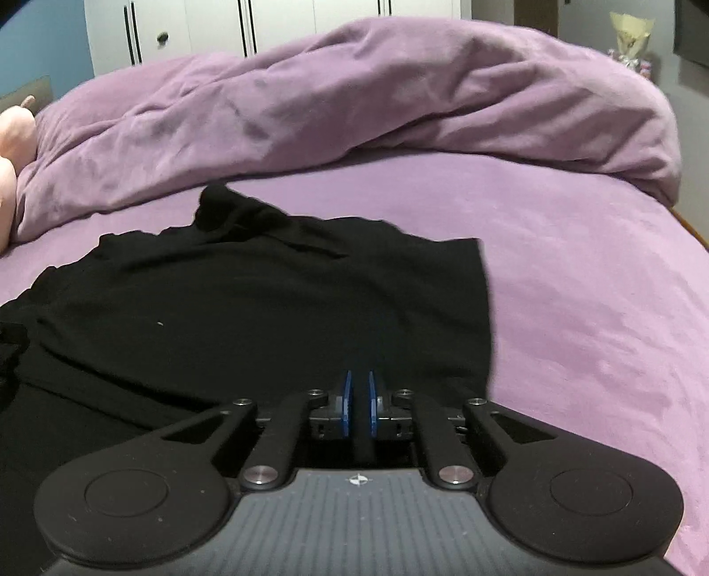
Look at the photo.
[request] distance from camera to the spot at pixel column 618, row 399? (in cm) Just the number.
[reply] 12.7
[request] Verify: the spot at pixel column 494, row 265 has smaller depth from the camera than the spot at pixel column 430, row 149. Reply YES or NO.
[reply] YES.
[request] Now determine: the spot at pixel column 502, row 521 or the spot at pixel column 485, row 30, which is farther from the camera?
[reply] spot at pixel column 485, row 30
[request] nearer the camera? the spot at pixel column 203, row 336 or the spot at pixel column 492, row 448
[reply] spot at pixel column 492, row 448
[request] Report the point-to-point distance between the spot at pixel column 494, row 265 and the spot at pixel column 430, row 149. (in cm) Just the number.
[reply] 24.0
